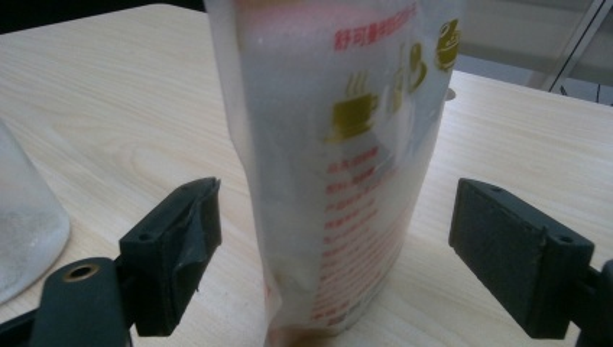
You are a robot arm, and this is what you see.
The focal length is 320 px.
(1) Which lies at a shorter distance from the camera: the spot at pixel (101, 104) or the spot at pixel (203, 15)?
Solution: spot at pixel (101, 104)
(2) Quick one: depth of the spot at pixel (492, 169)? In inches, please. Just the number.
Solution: 9.7
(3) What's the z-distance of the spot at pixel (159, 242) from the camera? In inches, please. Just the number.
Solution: 2.5
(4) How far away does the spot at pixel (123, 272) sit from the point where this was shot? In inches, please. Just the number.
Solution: 2.5
